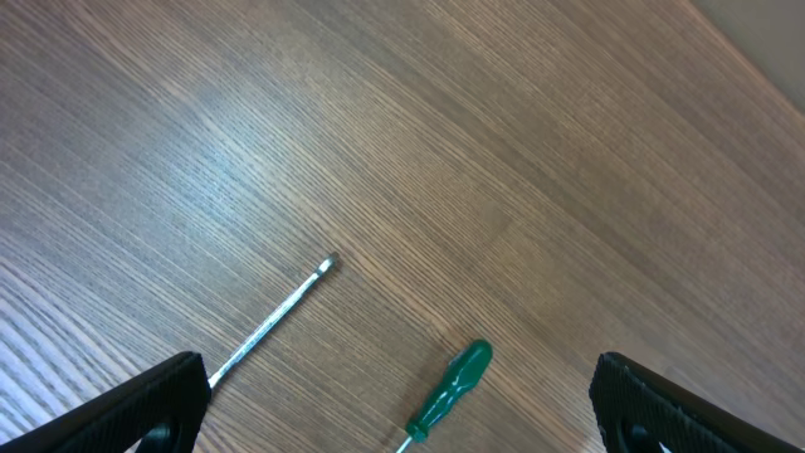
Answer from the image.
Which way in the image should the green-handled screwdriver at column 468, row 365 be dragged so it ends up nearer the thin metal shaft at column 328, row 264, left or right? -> left
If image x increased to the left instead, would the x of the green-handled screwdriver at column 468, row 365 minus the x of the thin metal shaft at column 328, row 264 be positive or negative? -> negative
